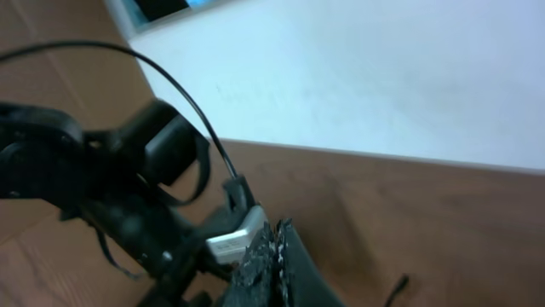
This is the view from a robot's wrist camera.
Report the depth value at the spot at pixel [71, 142]. Answer in mm. -> About 199 millimeters
Report the depth value at the spot at pixel [508, 48]. Answer in mm. -> About 380 millimeters
Report the depth value at the spot at pixel [101, 217]. Answer in mm. -> About 230 millimeters
Report the depth value at the spot at pixel [405, 35]. Answer in mm. -> About 442 millimeters
Report the depth value at the spot at pixel [520, 153]. Answer in mm. -> About 439 millimeters
Report the depth value at the spot at pixel [414, 281]. Answer in mm. -> About 338 millimeters
I need the actual distance from the spot at pixel [414, 281] to the spot at pixel [520, 153], not the on-screen one. Answer in mm. -> About 293 millimeters
Estimate the distance from the camera to the spot at pixel [183, 208]. Answer in mm. -> About 624 millimeters
